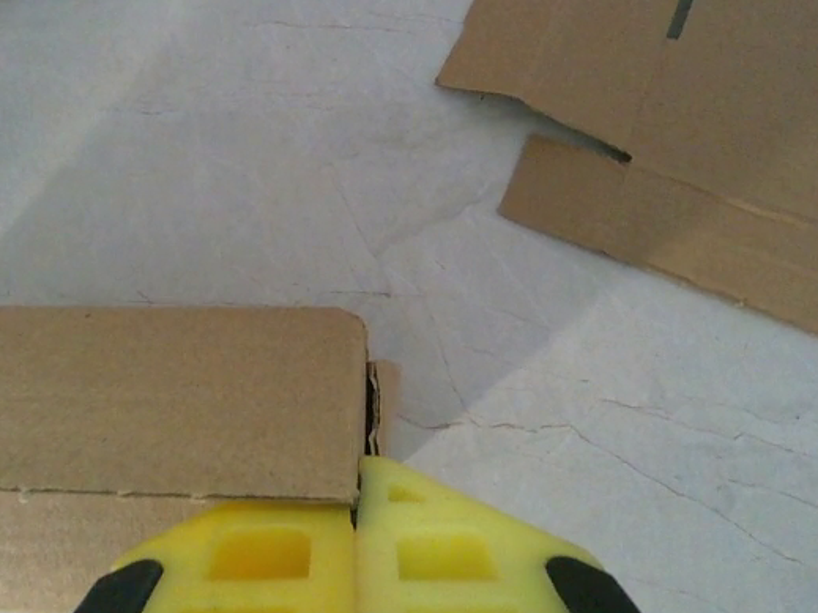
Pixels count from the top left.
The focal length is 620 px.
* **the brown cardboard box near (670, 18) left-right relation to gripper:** Right
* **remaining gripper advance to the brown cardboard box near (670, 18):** 0.186 meters
